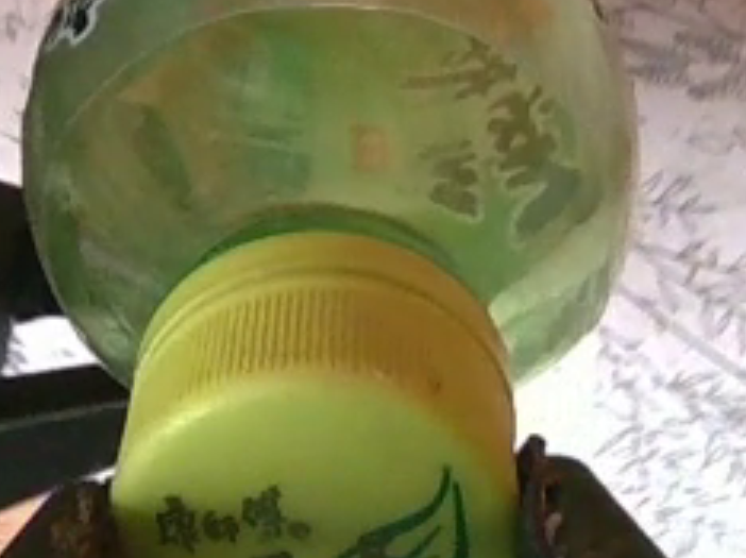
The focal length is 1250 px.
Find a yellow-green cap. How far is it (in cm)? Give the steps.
Position in the image: (314, 492)
Edge pixels: (119, 465), (511, 465)
Apparent size = 511 − 119 = 392 px
Physical size ≈ 2.7 cm
Depth = focal length × physical size / apparent size = 1250 × 2.7 / 392 = 8.6 cm
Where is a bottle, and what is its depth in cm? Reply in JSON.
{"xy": [333, 148], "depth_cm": 10.9}
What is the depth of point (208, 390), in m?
0.083
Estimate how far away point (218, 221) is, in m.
0.109
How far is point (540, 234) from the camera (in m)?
0.115
